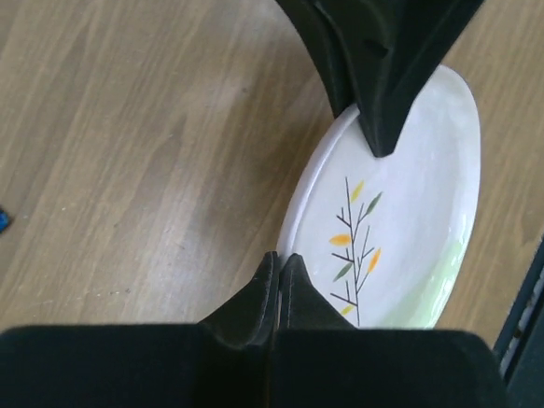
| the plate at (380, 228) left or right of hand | right |
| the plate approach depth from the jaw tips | 3.8 centimeters |
